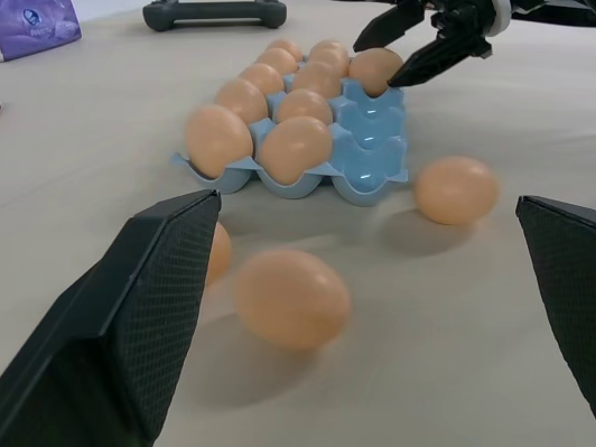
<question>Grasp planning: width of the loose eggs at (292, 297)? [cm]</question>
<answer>Close to 4.6 centimeters.</answer>
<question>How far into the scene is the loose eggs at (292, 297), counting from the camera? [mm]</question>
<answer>Around 164 millimeters.</answer>
